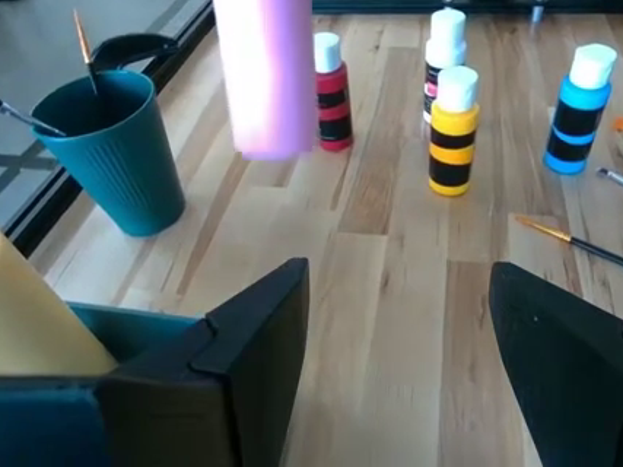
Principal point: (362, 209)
<question>Where is the teal cup located with respect to the camera? Answer as x, y, z in millimetres, with axes x right, y down, z forward.</question>
<answer>(-161, -37, 301)</answer>
<question>Give the position of the yellow bottle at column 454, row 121 in the camera frame (x right, y down, z forward), in millimetres.</question>
<answer>(64, -60, 328)</answer>
